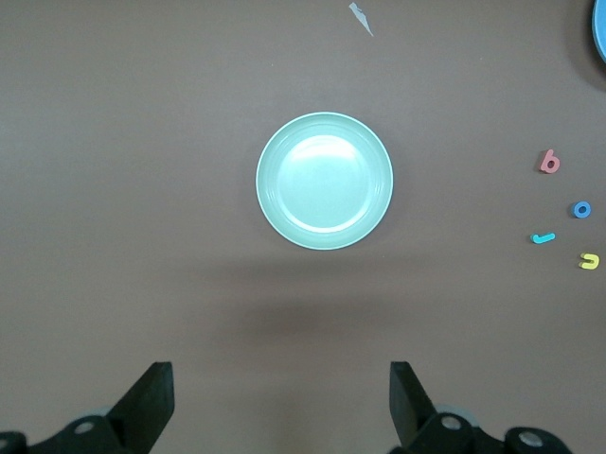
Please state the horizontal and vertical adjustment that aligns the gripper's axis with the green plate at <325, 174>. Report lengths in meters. Shift 0.038m to the right and 0.113m up.
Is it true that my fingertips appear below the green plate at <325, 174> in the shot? Yes.
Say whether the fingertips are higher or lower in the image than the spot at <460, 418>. The fingertips are higher in the image.
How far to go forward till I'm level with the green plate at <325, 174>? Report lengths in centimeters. Something like 39.6cm.
